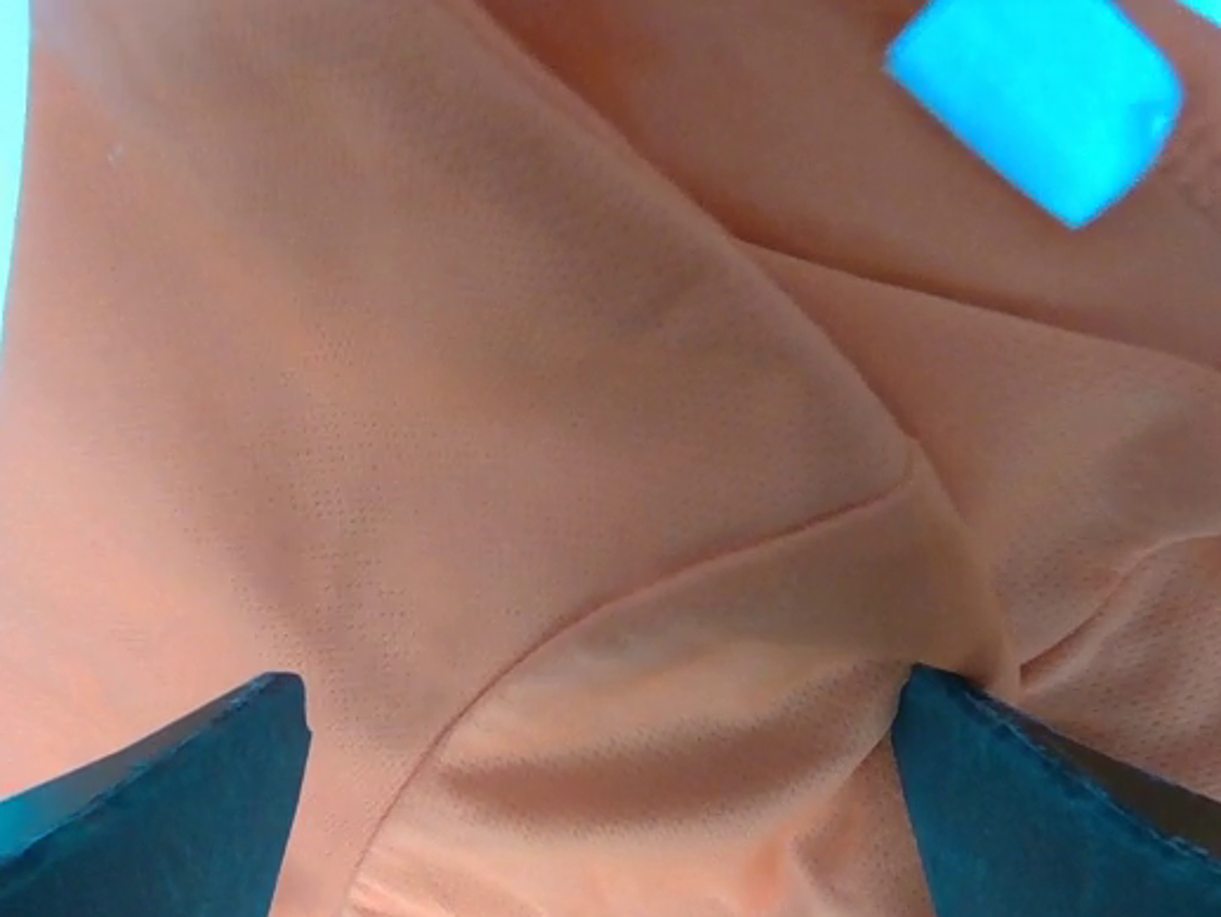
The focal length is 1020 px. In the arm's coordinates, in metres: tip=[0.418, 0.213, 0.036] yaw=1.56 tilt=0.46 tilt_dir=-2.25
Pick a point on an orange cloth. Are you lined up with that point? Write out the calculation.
Orange cloth: at (397, 449)
Spot straight below the gripper: (633, 609)
Offset right in the image ≈ -0.034 m
Offset up in the image ≈ 0.027 m
Image right, in the arm's axes = (cos(yaw), sin(yaw)) = (cos(1.56), sin(1.56)) = (0.011, 1.000)
Image up, in the arm's axes = (-sin(yaw), cos(yaw)) = (-1.000, 0.011)
Move = offset right × image right + offset up × image up = -0.034 × (0.011, 1.000) + 0.027 × (-1.000, 0.011) = (-0.027, -0.034) m
Target = tip + move = (0.418, 0.213) + (-0.027, -0.034) = (0.391, 0.179) m
Length of the move = √((-0.027)² + (-0.034)²) = 0.043 m
Lined up (within 0.02 m)? 0.043 ≥ 0.02, so no
